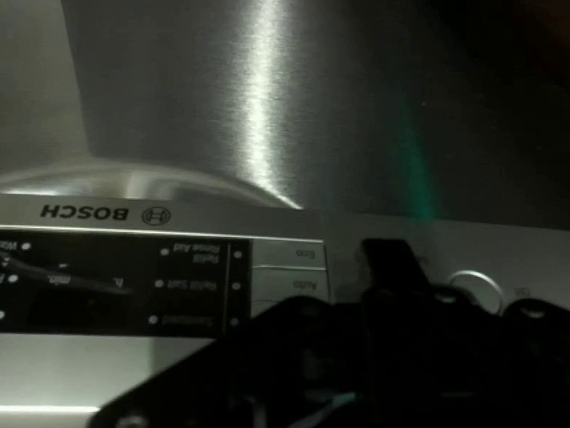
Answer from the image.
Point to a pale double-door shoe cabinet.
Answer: This photo doesn't show any pale double-door shoe cabinet.
Give me the range from the camera to the surface at (34, 69). A rough figure will do. Answer in a sentence.
Answer: The photo places the surface at (34, 69) at a depth of 14 inches.
Do you see a panel anywhere? (yes/no)
Answer: Yes.
